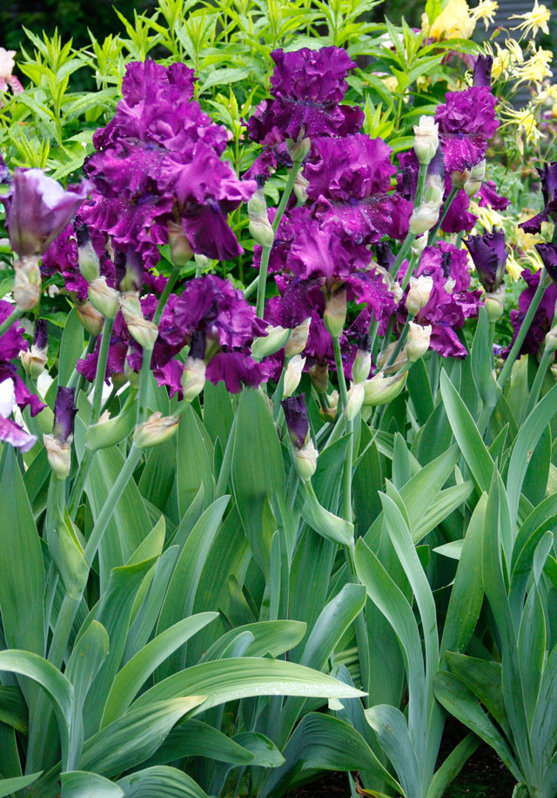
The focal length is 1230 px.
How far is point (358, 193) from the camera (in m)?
1.157
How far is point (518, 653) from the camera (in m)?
1.192
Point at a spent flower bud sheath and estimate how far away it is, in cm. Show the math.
Location: (86, 254)
Edge pixels: (80, 224), (91, 282)
Span in the image = √((91 - 80)² + (282 - 224)²) = 59 px
Real span ≈ 4.9 cm
Depth = focal length · real span / span in the image = 1230 · 4.9 / 59 = 102.2 cm
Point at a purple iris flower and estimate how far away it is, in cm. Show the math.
Location: (163, 171)
Edge pixels: (145, 63), (159, 289)
Span in the image = √((159 - 145)² + (289 - 63)²) = 226 px
Real span ≈ 18.0 cm
Depth = focal length · real span / span in the image = 1230 · 18.0 / 226 = 98.0 cm
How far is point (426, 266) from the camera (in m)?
1.353
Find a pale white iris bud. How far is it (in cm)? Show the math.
Location: (259, 219)
Edge pixels: (255, 192), (265, 245)
Span in the image = √((265 - 255)² + (245 - 192)²) = 54 px
Real span ≈ 5.0 cm
Depth = focal length · real span / span in the image = 1230 · 5.0 / 54 = 113.9 cm
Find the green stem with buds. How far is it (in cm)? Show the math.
Location: (266, 250)
Edge pixels: (258, 316), (296, 161)
Span in the image = √((296 - 258)² + (316 - 161)²) = 160 px
Real span ≈ 15.5 cm
Depth = focal length · real span / span in the image = 1230 · 15.5 / 160 = 119.2 cm
